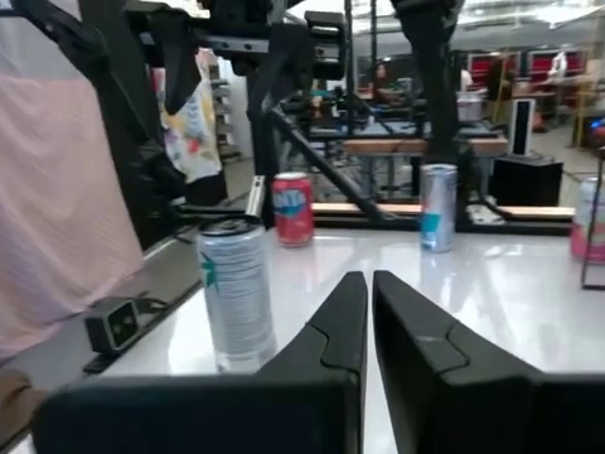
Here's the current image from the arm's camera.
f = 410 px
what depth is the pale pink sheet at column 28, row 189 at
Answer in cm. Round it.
217
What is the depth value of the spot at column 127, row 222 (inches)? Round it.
111
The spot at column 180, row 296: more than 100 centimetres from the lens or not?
Nope.
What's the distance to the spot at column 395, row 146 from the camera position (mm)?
2003
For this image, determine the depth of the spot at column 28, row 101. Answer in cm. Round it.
216
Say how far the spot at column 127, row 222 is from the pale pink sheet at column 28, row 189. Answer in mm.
717
